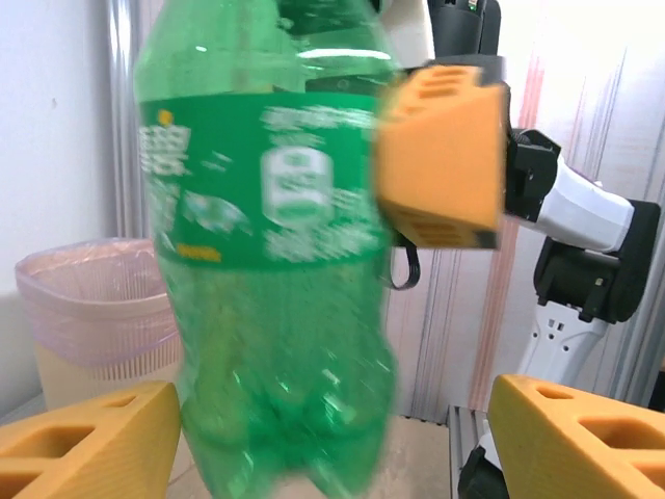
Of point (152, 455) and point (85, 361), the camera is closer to point (152, 455).
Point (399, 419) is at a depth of 75.4 centimetres.
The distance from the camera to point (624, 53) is 60.3 centimetres.
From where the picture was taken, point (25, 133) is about 71.5 centimetres away.
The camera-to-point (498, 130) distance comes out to 9.1 centimetres.
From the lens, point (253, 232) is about 8.3 centimetres away.
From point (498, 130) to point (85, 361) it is 51.4 centimetres.
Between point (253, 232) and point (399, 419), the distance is 76.1 centimetres.
